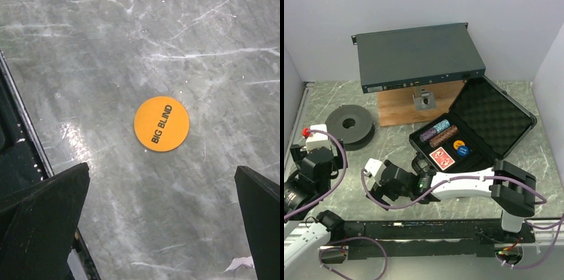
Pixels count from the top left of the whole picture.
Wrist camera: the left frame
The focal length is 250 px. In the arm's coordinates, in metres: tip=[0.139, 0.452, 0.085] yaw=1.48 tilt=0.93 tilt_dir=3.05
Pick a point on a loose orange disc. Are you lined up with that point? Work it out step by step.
Loose orange disc: at (162, 123)
Spot straight below the gripper: (165, 164)
Offset right in the image ≈ -0.002 m
Offset up in the image ≈ 0.035 m
Image right, in the arm's axes = (cos(yaw), sin(yaw)) = (cos(1.48), sin(1.48)) = (0.091, 0.996)
Image up, in the arm's axes = (-sin(yaw), cos(yaw)) = (-0.996, 0.091)
Move = offset right × image right + offset up × image up = -0.002 × (0.091, 0.996) + 0.035 × (-0.996, 0.091) = (-0.035, 0.001) m
Goal = tip + move = (0.139, 0.452) + (-0.035, 0.001) = (0.104, 0.453) m
Distance to move = √((-0.035)² + 0.001²) = 0.035 m
Lined up (within 0.02 m)? 0.035 ≥ 0.02, so no
